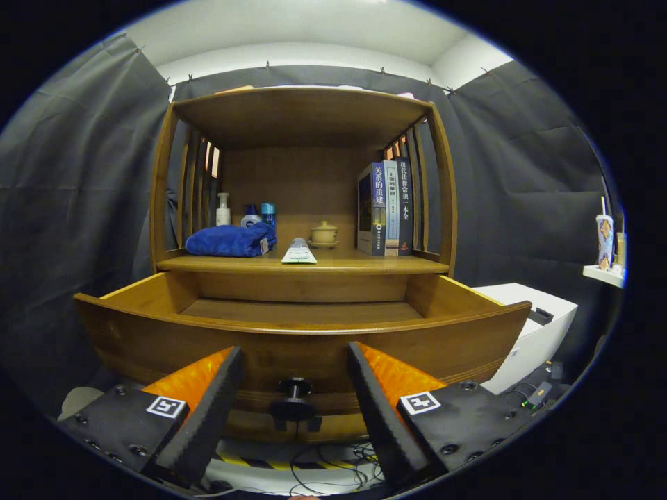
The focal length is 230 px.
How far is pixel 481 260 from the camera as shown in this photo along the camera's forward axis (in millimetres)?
1180

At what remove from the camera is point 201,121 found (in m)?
0.398

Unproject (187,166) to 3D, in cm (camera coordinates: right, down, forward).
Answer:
(-32.5, -23.0, 41.2)

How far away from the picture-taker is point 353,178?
2.331 feet

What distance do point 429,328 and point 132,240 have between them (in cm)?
113.8

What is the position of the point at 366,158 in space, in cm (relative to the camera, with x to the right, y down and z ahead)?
(12.1, -35.1, 70.8)

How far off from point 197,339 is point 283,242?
58.2cm

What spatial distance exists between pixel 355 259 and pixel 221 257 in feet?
0.914

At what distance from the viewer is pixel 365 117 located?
0.465 m

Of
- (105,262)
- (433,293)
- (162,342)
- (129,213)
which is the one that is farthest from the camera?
(129,213)

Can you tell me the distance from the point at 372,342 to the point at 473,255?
1.319 metres

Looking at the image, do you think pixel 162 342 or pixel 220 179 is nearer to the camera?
pixel 162 342

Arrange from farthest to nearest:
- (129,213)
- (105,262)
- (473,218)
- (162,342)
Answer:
(473,218), (129,213), (105,262), (162,342)

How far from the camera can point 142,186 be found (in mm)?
771

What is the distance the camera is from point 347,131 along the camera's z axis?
1.827ft

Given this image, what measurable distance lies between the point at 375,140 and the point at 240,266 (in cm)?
57.0

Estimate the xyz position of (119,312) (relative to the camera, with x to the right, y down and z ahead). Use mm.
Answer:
(-183, 62, 125)

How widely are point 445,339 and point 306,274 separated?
0.253 m

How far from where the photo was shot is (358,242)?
2.225 ft

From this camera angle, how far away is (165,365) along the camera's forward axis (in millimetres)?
132

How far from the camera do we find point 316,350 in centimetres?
14.7

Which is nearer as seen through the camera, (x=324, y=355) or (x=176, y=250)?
(x=324, y=355)
